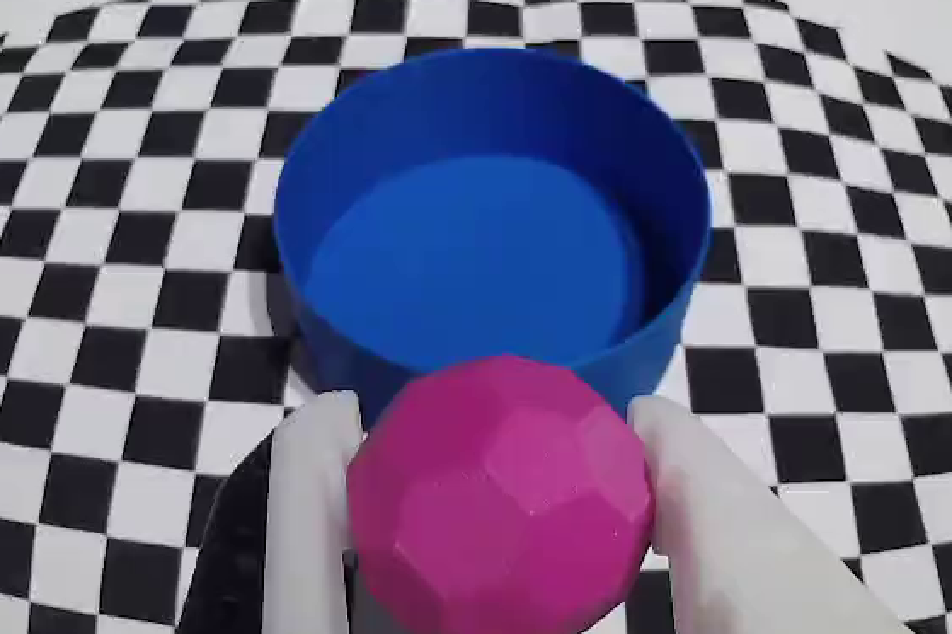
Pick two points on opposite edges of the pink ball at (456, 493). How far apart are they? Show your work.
Physical size ≈ 3.4 cm
Edges: (348, 472), (649, 532)
Size in pixels = sqrt((649 - 348)^2 + (532 - 472)^2) = 307 px
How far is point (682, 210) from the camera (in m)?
0.23
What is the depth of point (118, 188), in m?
0.26
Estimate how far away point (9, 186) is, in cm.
25.1
